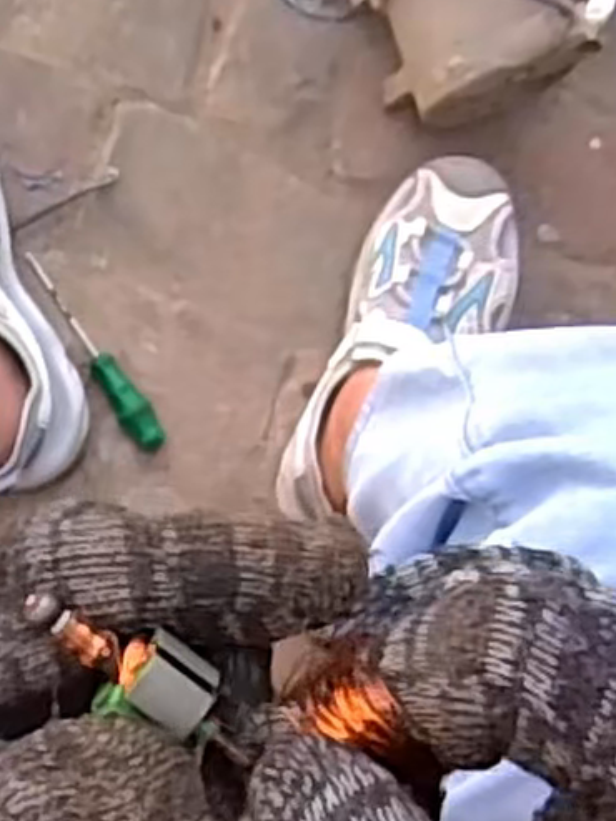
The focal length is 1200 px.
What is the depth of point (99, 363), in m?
0.785
